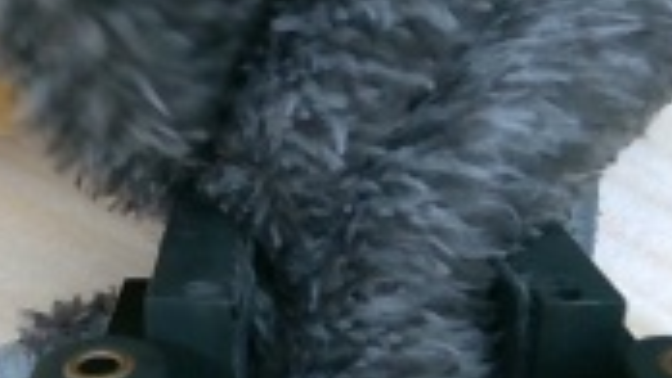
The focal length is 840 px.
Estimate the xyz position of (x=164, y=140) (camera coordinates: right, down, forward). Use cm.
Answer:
(-1.7, -0.5, 8.1)

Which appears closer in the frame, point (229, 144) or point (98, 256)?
point (229, 144)

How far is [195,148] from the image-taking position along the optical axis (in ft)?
0.273

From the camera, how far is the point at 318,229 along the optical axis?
82 mm

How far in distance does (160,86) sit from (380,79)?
0.020 metres

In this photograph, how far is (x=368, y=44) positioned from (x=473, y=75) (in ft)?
0.033

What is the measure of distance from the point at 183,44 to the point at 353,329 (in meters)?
0.031

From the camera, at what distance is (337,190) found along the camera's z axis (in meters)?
0.081

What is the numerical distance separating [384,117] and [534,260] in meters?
0.019

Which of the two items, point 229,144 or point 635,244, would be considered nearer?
point 229,144

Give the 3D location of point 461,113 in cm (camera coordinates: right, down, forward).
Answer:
(1.1, -0.7, 7.9)

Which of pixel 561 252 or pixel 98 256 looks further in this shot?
pixel 98 256

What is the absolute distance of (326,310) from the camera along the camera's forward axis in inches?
3.18

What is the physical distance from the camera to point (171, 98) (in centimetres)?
7.7

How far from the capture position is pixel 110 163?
83mm

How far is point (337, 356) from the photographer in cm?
7.9

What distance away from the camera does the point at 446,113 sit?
0.079 m

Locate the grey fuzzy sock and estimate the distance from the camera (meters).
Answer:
(384, 5), 0.076 meters
